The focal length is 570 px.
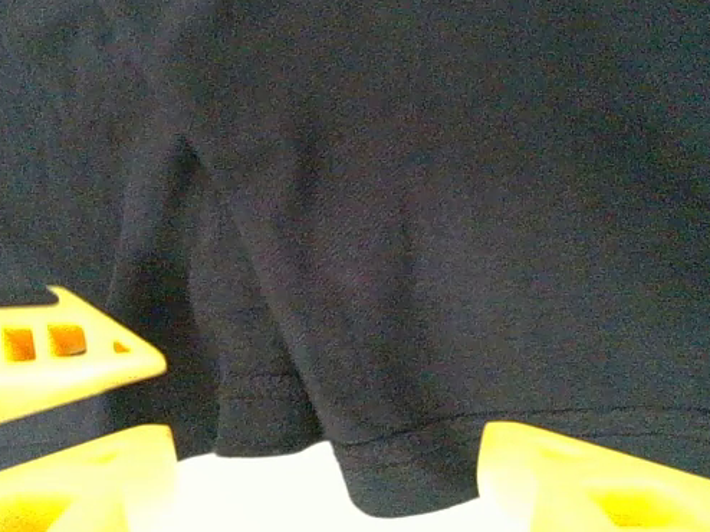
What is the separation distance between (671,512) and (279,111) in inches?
5.12

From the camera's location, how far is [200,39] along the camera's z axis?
164 mm

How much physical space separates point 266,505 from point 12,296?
0.351 ft

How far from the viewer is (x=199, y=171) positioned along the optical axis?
17.6 centimetres

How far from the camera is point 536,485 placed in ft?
0.237

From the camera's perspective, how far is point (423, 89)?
0.465 ft

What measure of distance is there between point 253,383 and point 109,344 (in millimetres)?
46

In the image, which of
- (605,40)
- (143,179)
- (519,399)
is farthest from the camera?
(143,179)

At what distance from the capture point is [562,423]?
5.67 inches

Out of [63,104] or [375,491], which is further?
[63,104]

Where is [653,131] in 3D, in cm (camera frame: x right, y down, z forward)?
(6.4, -2.9, 12.4)

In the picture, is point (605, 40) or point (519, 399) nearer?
point (605, 40)

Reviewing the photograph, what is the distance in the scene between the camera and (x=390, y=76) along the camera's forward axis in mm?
145

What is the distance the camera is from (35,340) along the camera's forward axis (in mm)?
150

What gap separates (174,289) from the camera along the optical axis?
190 millimetres

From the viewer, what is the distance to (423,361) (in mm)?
157

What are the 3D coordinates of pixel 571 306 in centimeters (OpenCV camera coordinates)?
(5.1, 1.0, 13.8)

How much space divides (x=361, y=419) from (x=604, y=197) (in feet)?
0.286

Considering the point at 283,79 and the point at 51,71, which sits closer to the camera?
the point at 283,79

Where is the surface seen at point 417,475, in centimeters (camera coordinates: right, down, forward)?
(1.7, 5.9, 16.2)

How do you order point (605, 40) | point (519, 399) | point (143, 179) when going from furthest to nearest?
point (143, 179), point (519, 399), point (605, 40)

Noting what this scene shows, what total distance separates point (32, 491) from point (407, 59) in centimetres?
12.1
